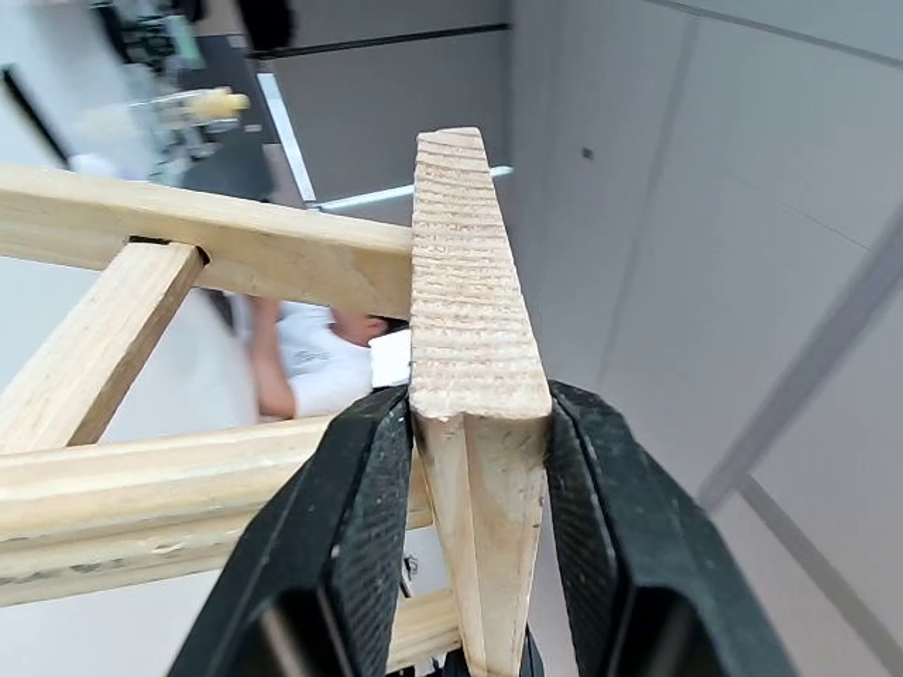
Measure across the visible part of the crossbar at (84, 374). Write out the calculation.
True span ≈ 7.5 cm
Edges: (19, 452), (191, 247)
Span in pixels = √((191 − 19)² + (452 − 247)²) = 268 px
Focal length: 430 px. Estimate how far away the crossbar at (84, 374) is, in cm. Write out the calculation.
Depth = focal length × true span ÷ span in pixels = 430 × 7.5 ÷ 268 = 12.0 cm
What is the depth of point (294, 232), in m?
0.139
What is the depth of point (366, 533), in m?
0.064
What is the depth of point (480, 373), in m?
0.090
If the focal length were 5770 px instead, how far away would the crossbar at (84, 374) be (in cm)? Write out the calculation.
Depth = focal length × true span ÷ span in pixels = 5770 × 7.5 ÷ 268 = 161.5 cm
